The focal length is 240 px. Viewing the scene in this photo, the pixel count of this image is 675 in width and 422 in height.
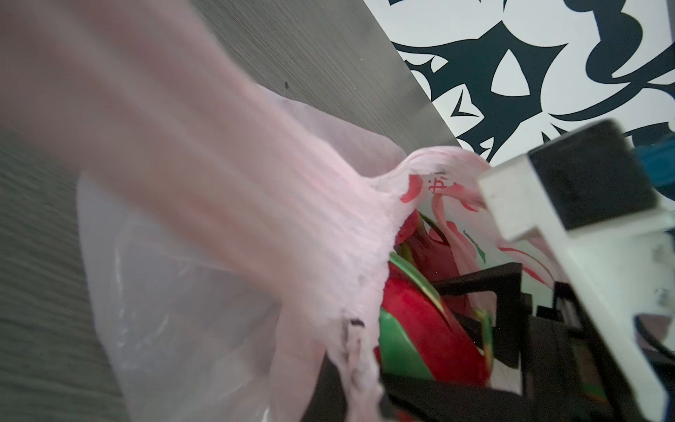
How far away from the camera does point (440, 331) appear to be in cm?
11.9

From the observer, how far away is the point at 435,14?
0.48 m

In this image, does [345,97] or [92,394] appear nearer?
[92,394]

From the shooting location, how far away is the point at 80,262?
11.9 cm

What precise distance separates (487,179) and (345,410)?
89 millimetres

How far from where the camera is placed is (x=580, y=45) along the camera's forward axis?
1.514 ft

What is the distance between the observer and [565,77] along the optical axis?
0.51 metres

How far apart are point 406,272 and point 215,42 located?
0.23m

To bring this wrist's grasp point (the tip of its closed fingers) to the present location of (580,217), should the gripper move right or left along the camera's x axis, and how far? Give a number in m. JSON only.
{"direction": "right", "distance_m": 0.079}

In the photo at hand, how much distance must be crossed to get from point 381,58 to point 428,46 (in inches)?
6.10

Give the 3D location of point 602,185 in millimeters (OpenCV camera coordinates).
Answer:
(83, -6, 75)

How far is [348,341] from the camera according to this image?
0.268ft

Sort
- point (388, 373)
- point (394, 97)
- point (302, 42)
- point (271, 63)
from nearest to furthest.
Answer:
point (388, 373)
point (271, 63)
point (302, 42)
point (394, 97)

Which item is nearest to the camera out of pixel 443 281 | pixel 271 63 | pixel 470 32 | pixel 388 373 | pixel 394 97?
pixel 388 373

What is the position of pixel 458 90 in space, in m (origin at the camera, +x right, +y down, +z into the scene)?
(0.282, -0.259, 0.570)

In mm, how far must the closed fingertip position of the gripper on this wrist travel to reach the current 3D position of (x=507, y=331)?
124

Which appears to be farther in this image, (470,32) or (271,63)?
(470,32)

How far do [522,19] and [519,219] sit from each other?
573mm

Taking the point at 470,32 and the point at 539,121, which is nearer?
the point at 470,32

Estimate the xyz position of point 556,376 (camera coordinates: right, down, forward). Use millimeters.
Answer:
(75, 57, 82)

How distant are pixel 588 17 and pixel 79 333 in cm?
76.2

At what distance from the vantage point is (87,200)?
0.418ft

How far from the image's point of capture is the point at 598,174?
2.97 inches

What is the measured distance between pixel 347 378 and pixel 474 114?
684 millimetres

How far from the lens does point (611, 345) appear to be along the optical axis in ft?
0.26

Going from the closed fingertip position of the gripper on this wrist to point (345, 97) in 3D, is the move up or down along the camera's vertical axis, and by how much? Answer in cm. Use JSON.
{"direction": "up", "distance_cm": 18.7}

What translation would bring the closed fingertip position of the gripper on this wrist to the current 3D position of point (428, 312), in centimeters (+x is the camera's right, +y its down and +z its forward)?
(4.4, 0.2, 2.5)
